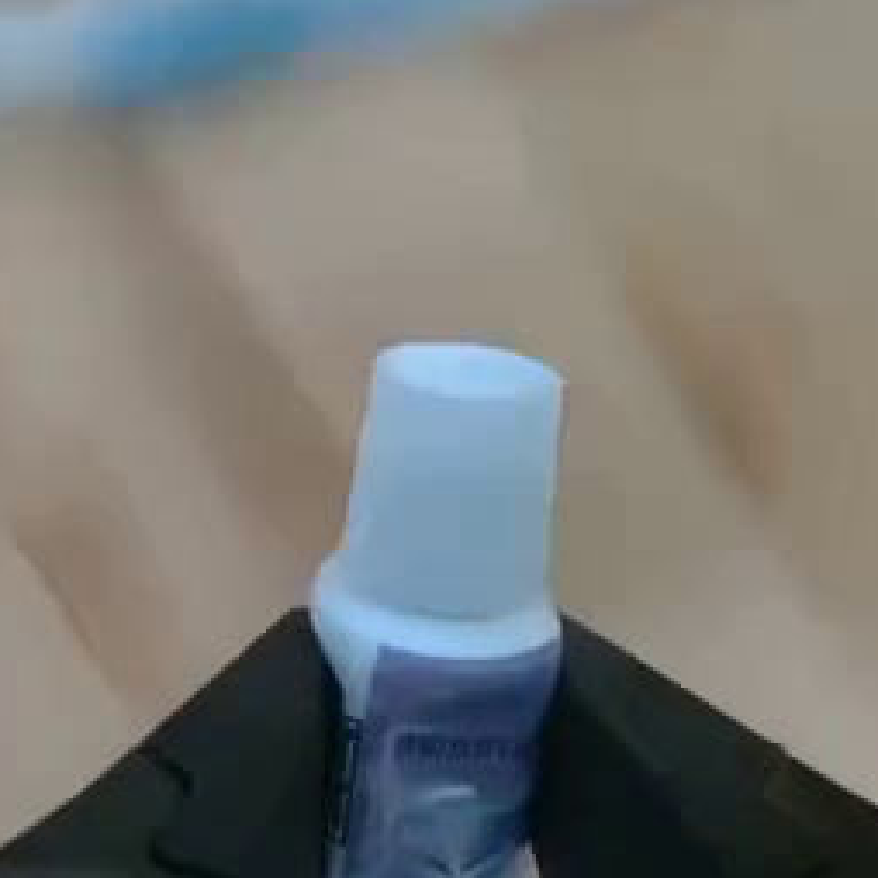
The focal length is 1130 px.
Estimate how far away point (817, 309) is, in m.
0.140
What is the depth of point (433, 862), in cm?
9.3
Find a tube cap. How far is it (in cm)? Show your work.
Position in the image: (444, 537)
Edges: (436, 613), (456, 347)
Span in pixels = √((456 - 436)² + (613 - 347)²) = 267 px
Real span ≈ 2.3 cm
Distance from the camera = focal length × real span / span in pixels = 1130 × 2.3 / 267 = 9.7 cm
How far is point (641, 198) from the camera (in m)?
0.141
